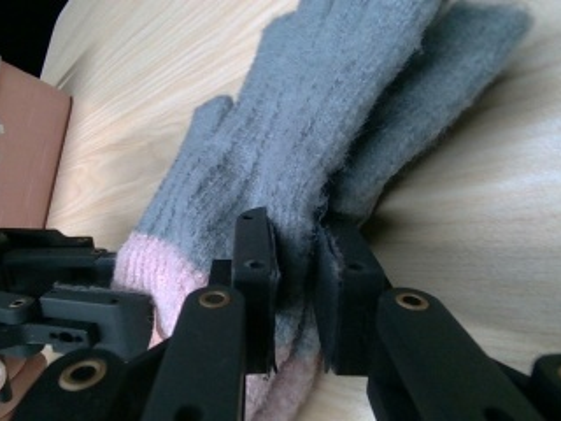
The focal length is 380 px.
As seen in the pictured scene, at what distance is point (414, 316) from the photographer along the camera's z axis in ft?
0.210

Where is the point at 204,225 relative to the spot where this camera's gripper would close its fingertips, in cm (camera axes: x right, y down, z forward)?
(-2.4, -0.2, 0.4)

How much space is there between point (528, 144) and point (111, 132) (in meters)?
0.288

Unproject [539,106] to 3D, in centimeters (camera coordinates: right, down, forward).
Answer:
(6.0, -2.4, 9.3)

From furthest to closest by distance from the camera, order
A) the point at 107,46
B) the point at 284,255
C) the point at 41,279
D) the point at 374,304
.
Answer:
the point at 107,46 → the point at 41,279 → the point at 284,255 → the point at 374,304

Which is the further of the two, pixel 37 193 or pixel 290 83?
pixel 37 193

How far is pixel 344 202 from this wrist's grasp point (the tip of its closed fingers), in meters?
0.026

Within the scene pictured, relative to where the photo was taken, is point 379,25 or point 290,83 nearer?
point 379,25

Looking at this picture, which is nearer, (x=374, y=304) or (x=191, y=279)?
(x=374, y=304)

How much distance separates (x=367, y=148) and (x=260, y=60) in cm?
7.1

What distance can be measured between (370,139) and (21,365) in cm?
17.4

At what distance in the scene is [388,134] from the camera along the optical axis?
0.089 meters

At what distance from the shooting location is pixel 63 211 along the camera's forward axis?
343mm

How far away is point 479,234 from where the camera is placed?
0.313ft

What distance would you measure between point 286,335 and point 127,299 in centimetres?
6.3

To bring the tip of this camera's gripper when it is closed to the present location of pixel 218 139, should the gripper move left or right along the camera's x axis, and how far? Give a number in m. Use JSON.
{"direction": "left", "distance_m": 0.023}

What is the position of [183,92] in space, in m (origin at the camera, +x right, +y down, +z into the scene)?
(-0.059, -0.071, 0.225)

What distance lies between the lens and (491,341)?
88 millimetres

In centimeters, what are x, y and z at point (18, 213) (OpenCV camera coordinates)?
(-25.5, 0.3, 35.1)

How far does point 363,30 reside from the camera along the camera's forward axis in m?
0.092

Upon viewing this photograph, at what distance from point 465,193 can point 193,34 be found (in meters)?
0.198

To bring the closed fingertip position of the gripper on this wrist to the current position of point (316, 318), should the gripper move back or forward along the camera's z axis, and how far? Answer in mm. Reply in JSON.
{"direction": "back", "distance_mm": 23}

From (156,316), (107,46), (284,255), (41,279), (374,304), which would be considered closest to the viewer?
(374,304)

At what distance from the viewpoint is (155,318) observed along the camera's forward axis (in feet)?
0.410

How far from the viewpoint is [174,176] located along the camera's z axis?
0.139m

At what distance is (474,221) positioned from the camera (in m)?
0.097

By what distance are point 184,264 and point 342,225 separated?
53 millimetres
